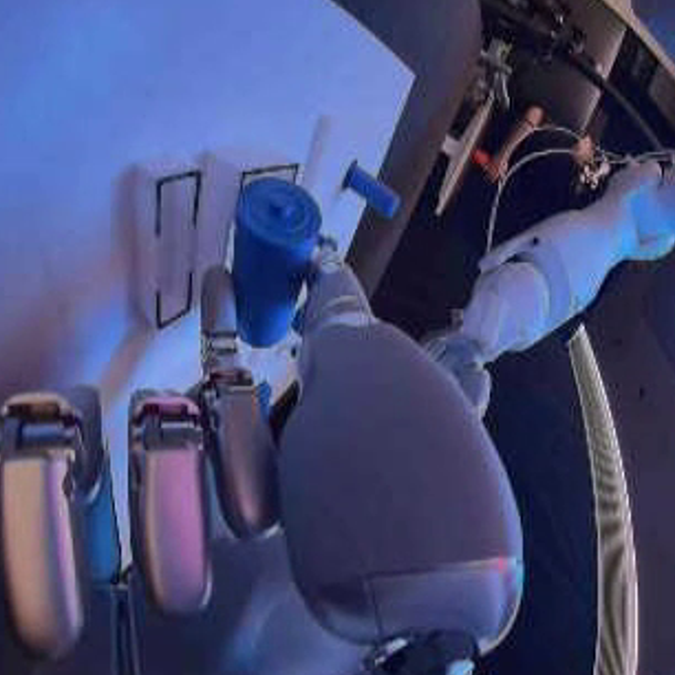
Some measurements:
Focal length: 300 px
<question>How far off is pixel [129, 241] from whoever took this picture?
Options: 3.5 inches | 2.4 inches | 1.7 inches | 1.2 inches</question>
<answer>3.5 inches</answer>
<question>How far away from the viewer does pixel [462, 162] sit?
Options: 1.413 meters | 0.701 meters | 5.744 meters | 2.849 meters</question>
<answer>1.413 meters</answer>
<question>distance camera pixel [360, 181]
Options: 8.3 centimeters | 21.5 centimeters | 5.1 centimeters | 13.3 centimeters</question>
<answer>21.5 centimeters</answer>
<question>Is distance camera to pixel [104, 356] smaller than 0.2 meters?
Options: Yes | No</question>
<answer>Yes</answer>
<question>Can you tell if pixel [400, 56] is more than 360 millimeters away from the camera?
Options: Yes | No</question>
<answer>No</answer>
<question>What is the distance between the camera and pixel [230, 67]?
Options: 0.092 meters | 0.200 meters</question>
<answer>0.092 meters</answer>
